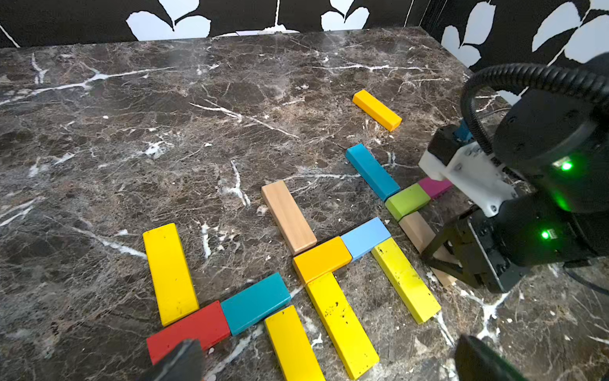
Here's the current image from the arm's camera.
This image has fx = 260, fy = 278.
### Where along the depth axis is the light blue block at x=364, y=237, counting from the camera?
The light blue block at x=364, y=237 has a depth from the camera of 30.5 cm.

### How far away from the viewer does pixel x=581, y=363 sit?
Seen from the camera, pixel x=581, y=363 lies at a depth of 26.6 cm.

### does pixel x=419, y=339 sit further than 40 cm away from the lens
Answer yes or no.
No.

